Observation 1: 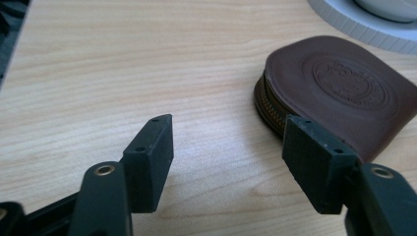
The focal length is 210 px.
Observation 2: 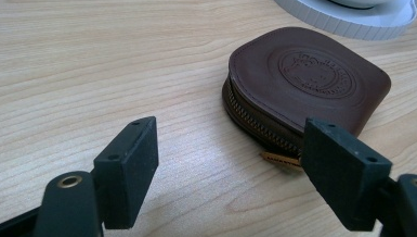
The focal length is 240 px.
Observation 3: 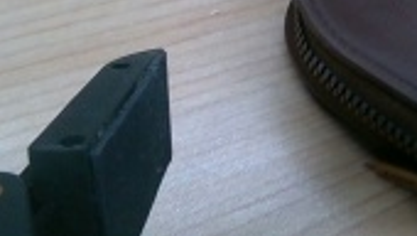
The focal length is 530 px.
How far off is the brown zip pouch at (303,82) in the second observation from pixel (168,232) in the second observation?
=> 110 millimetres
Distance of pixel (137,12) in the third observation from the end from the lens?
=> 201 millimetres
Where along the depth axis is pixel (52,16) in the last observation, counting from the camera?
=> 165 millimetres
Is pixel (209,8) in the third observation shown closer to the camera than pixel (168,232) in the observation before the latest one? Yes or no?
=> no
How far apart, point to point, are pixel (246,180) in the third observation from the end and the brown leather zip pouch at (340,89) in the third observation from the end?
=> 81 millimetres
